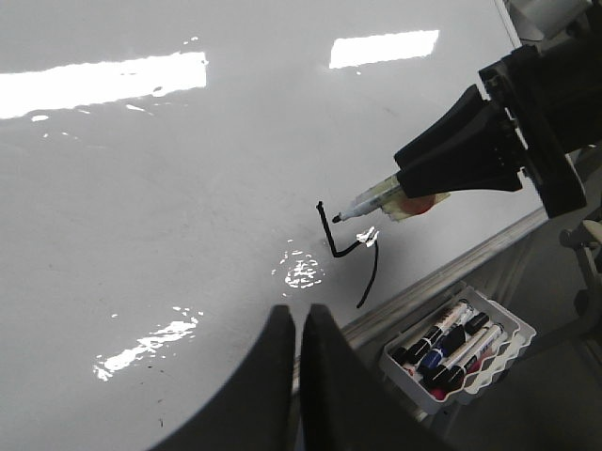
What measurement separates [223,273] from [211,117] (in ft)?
0.368

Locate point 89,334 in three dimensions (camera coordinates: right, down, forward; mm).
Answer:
(-117, 71, 258)

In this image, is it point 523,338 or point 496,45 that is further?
point 523,338

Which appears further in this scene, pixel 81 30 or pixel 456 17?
pixel 456 17

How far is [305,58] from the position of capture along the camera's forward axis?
1.319 feet

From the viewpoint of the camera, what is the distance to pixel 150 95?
31.1cm

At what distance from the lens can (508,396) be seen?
1.371m

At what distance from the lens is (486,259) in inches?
18.75

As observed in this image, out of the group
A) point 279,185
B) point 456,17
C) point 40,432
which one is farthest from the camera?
point 456,17

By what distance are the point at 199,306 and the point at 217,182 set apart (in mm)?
86

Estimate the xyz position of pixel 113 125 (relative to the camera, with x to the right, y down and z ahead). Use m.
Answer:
(-0.118, -0.051, 0.292)

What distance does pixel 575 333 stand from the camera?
110.6 cm

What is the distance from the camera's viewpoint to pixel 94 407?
251 millimetres

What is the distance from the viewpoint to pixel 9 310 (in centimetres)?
24.0

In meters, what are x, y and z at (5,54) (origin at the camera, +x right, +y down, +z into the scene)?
(-0.168, -0.087, 0.266)

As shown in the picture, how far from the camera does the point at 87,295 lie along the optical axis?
0.859ft

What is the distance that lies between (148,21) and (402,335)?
432mm

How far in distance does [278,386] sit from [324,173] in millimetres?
314

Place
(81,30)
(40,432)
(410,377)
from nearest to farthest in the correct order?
(40,432), (81,30), (410,377)

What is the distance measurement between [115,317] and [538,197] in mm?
507

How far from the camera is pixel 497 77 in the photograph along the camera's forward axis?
29.3 centimetres

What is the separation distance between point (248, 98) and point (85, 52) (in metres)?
0.115

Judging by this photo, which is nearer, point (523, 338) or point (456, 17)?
point (456, 17)
